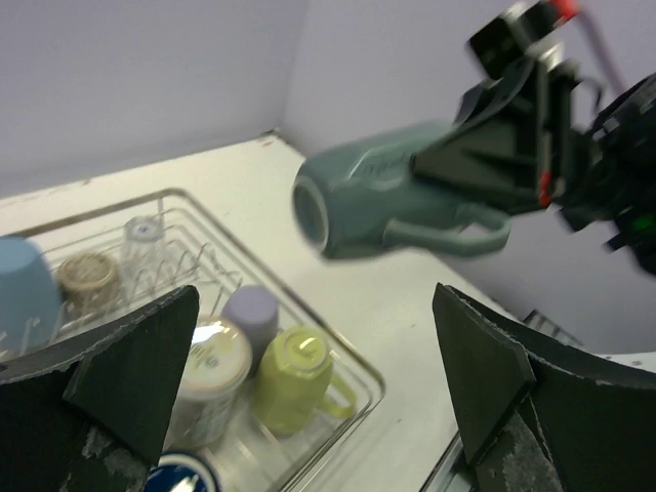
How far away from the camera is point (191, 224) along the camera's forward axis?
68.0 centimetres

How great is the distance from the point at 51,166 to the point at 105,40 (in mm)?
226

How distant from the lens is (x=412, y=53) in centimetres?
75.3

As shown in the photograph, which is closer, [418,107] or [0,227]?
[0,227]

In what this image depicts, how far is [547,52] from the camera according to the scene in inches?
10.85

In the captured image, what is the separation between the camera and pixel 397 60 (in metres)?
0.777

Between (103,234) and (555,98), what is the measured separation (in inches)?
24.25

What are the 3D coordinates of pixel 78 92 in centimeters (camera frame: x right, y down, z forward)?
(-40.4, -24.7, 62.4)

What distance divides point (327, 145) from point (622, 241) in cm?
73.5

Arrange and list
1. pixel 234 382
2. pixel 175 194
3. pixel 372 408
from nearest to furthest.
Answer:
1. pixel 234 382
2. pixel 372 408
3. pixel 175 194

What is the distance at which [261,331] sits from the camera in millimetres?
424

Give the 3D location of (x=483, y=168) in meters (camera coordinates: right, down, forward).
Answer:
(0.091, -0.049, 0.244)

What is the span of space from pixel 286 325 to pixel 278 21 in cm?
63.5

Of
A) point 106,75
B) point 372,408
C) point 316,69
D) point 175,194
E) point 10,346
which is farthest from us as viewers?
point 316,69

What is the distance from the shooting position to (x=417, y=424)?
531mm

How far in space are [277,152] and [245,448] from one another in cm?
66.4

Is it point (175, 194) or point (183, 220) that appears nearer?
point (175, 194)

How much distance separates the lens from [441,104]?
2.468ft

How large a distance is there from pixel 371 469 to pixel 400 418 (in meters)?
0.082

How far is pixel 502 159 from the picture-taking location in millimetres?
248

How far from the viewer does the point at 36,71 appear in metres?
0.566

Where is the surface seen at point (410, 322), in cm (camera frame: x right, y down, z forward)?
(12.6, 12.2, 66.3)
